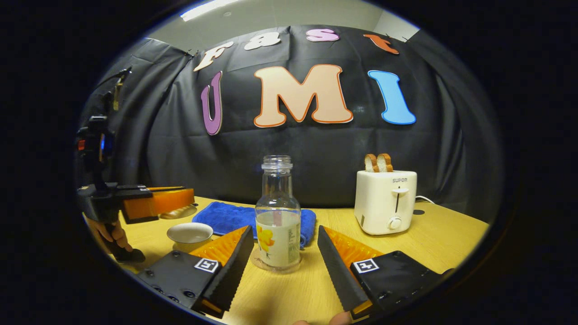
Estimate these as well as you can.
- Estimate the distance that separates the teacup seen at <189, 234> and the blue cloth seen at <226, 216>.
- The teacup seen at <189, 234> and the blue cloth seen at <226, 216> are 5.8 inches apart.
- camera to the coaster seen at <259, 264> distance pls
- The coaster seen at <259, 264> appears at a camera distance of 7.7 inches.
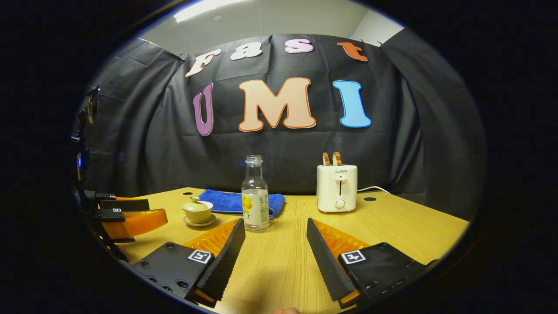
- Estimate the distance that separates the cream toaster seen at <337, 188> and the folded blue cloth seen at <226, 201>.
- The cream toaster seen at <337, 188> and the folded blue cloth seen at <226, 201> are 14.9 inches apart.
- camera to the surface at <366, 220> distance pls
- The surface at <366, 220> appears at a camera distance of 12.2 inches.
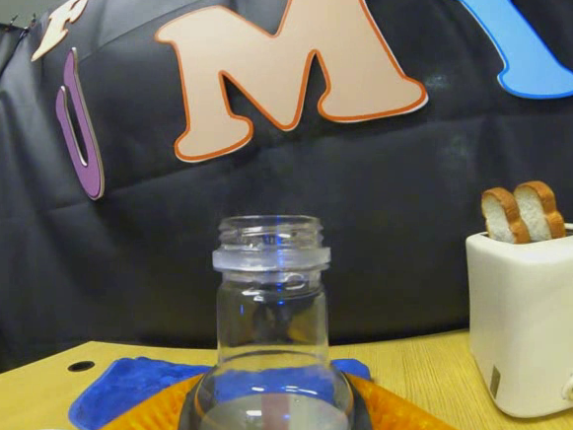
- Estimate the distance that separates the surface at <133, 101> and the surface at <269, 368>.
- The surface at <133, 101> and the surface at <269, 368> are 21.9 inches apart.
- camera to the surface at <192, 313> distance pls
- The surface at <192, 313> appears at a camera distance of 19.9 inches.
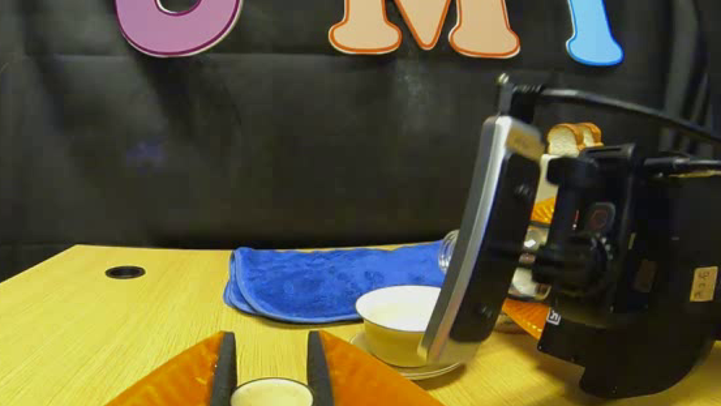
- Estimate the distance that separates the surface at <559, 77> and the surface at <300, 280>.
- The surface at <559, 77> and the surface at <300, 280> are 23.3 inches apart.
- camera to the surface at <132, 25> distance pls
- The surface at <132, 25> appears at a camera distance of 20.0 inches.
